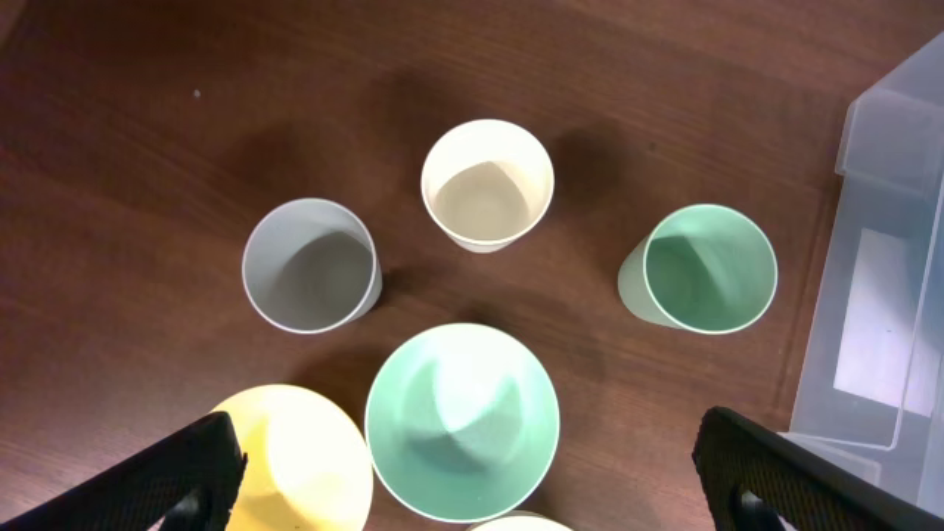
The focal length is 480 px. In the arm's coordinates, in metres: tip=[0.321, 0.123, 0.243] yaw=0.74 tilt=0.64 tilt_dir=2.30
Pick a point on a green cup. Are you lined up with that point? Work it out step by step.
Green cup: at (463, 415)
Going straight down, the gripper lands at: (470, 377)
Gap right in the picture: about -0.004 m
Gap up in the picture: about -0.026 m
Picture right, in the arm's axes = (cos(yaw), sin(yaw)) = (cos(0.74), sin(0.74)) = (0.738, 0.674)
Picture up, in the arm's axes = (-sin(yaw), cos(yaw)) = (-0.674, 0.738)
Move = gap right * picture right + gap up * picture up = -0.004 * (0.738, 0.674) + (-0.026) * (-0.674, 0.738) = (0.015, -0.022) m
Goal = tip + move = (0.321, 0.123) + (0.015, -0.022) = (0.336, 0.101) m
Distance to move = sqrt(0.015^2 + (-0.022)^2) = 0.027 m
Lined up (within 0.02 m)? 0.027 >= 0.02, so no
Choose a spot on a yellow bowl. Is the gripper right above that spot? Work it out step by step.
Yellow bowl: at (306, 488)
Going straight down, the gripper lands at: (470, 377)
Gap right in the picture: about -0.114 m
Gap up in the picture: about -0.076 m
Picture right, in the arm's axes = (cos(yaw), sin(yaw)) = (cos(0.74), sin(0.74)) = (0.738, 0.674)
Picture up, in the arm's axes = (-sin(yaw), cos(yaw)) = (-0.674, 0.738)
Move = gap right * picture right + gap up * picture up = -0.114 * (0.738, 0.674) + (-0.076) * (-0.674, 0.738) = (-0.033, -0.133) m
Goal = tip + move = (0.321, 0.123) + (-0.033, -0.133) = (0.288, -0.010) m
Distance to move = sqrt((-0.033)^2 + (-0.133)^2) = 0.137 m
Lined up (within 0.02 m)? 0.137 >= 0.02, so no
